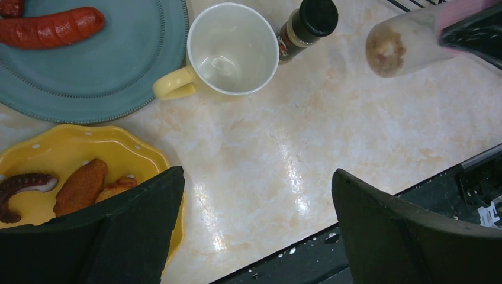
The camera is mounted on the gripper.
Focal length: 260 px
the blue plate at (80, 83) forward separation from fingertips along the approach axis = 139 mm
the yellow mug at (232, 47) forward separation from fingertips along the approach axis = 182 mm
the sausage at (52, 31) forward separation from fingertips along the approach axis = 153 mm
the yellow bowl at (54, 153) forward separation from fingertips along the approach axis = 77 mm
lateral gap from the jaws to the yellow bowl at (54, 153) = left by 207 mm
